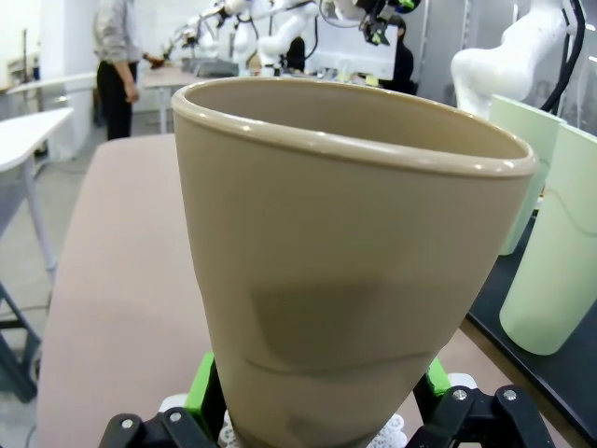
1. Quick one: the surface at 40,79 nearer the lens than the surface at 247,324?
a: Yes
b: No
b
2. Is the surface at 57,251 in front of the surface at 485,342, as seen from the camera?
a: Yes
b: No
b
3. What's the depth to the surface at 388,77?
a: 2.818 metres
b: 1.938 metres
b
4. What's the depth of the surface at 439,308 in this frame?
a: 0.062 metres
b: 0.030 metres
a
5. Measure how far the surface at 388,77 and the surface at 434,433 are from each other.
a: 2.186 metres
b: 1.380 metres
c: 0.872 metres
a
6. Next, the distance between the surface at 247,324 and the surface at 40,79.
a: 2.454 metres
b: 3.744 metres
b
